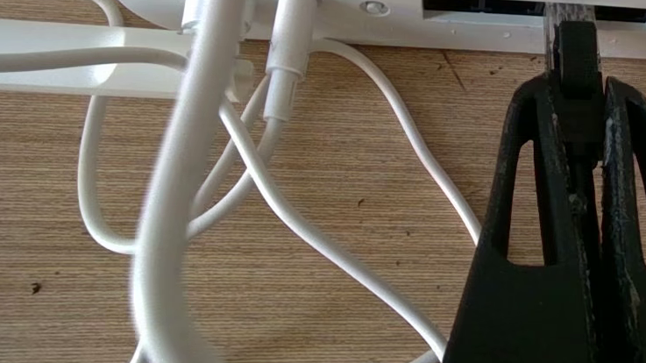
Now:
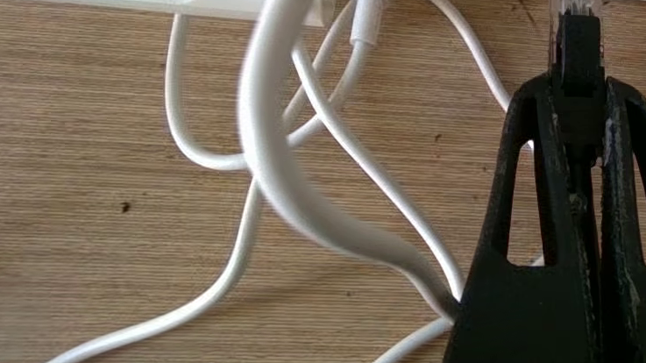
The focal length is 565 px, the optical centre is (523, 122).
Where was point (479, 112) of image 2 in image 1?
[402, 175]
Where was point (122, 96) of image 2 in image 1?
[38, 174]
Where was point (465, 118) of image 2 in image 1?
[389, 182]
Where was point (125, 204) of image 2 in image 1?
[36, 285]
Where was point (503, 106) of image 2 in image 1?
[428, 168]
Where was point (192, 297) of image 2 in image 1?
out of view
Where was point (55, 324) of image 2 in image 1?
out of view
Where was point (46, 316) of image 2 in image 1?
out of view
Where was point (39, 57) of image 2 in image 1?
out of view
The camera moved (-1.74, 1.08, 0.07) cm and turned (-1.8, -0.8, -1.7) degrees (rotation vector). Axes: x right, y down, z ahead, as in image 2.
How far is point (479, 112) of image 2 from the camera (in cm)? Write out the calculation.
In image 1: (402, 175)
Lens distortion: small
With the camera's turn undone = (402, 175) rotated by (1.8, 0.8, 1.7) degrees = (409, 154)
Disparity in x = 409 - 479 = -70 px
Pixels from centre = 409 - 523 = -114 px
Depth = (focal length × move right - pixels from centre × move ahead) / disparity = (565 × (-1.74) - (-114) × 0.07) / (-70) = (-983.1 - (-7.98)) / (-70) = -975.12 / (-70) = 13.9 cm
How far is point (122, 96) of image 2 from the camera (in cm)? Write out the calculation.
In image 1: (38, 174)
Lens distortion: small
With the camera's turn undone = (38, 174) rotated by (1.8, 0.8, 1.7) degrees = (51, 142)
Disparity in x = 51 - 122 = -71 px
Pixels from centre = 51 - 523 = -472 px
Depth = (focal length × move right - pixels from centre × move ahead) / disparity = (565 × (-1.74) - (-472) × 0.07) / (-71) = (-983.1 - (-33.04)) / (-71) = -950.06 / (-71) = 13.4 cm
